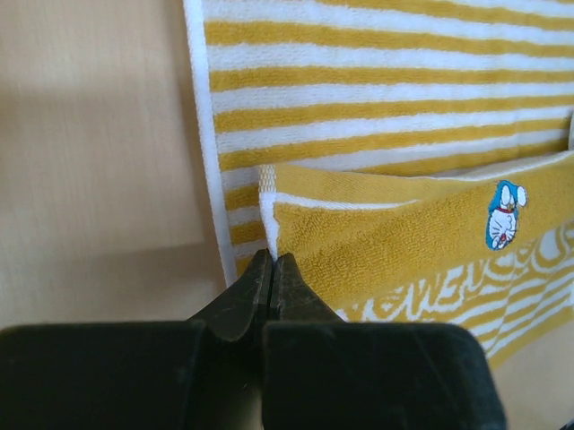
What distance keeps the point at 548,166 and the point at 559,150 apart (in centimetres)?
3.7

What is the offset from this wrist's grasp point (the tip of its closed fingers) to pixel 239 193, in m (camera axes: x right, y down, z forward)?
(-0.016, -0.027, 0.001)

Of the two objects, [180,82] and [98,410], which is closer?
[98,410]

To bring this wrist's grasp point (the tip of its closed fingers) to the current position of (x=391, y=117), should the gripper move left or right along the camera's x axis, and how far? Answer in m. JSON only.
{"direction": "right", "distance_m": 0.059}

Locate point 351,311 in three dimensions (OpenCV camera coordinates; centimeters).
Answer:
(3.3, 4.8, 18.5)

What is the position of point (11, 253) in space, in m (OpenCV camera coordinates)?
(-0.096, 0.012, 0.120)

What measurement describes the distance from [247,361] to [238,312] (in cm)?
2.8

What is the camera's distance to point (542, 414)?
0.387 metres

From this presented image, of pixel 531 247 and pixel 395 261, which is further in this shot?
pixel 531 247

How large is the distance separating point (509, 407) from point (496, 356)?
98 millimetres

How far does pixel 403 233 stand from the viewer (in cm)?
19.1

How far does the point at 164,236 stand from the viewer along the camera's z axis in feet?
0.472

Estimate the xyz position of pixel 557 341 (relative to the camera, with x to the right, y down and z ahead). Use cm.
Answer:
(27.6, 12.6, 35.8)

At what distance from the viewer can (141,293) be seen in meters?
0.145

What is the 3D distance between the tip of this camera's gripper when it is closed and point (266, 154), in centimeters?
4.5

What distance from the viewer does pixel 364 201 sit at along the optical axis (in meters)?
0.172

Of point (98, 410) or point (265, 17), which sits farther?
point (265, 17)

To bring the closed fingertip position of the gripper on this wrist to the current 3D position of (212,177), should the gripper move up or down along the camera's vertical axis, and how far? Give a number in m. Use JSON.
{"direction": "up", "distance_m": 0.034}

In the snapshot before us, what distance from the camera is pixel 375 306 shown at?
195 mm

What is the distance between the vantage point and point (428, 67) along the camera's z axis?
18.6 centimetres

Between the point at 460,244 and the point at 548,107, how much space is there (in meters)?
0.126

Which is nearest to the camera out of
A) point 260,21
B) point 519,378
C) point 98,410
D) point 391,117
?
point 98,410

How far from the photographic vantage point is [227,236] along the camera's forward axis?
0.500 feet

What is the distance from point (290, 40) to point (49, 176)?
106 mm

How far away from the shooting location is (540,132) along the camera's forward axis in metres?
0.249

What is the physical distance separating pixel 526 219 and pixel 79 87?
0.279 metres

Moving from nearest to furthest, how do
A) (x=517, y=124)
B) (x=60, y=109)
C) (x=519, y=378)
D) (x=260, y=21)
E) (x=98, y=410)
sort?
1. (x=98, y=410)
2. (x=60, y=109)
3. (x=260, y=21)
4. (x=517, y=124)
5. (x=519, y=378)
